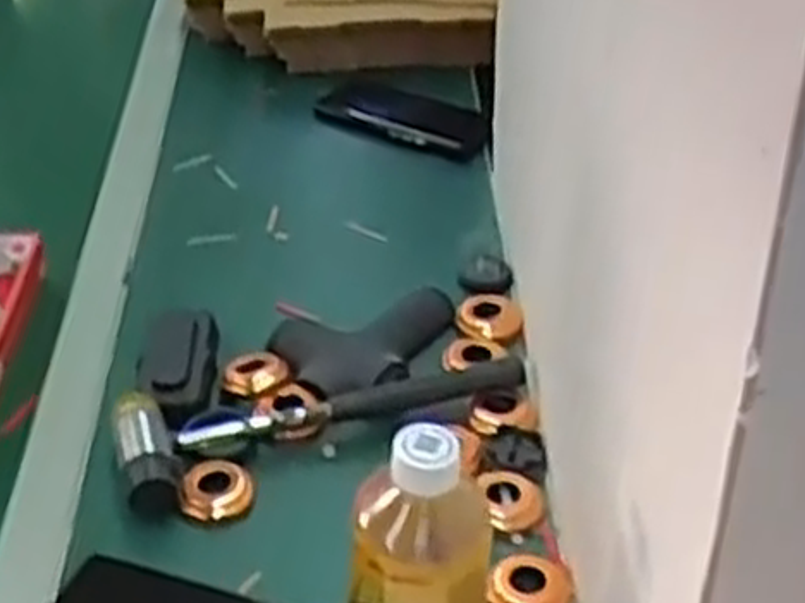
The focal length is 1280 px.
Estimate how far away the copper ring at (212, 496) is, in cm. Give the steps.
Opposite edges: (179, 492), (255, 491)
True size ~ 4.8 cm
Size in the image = sqrt((255 - 179)**2 + (492 - 491)**2) = 76 px
Distance = focal length * true size / size in the image = 1280 * 4.8 / 76 = 80.8 cm
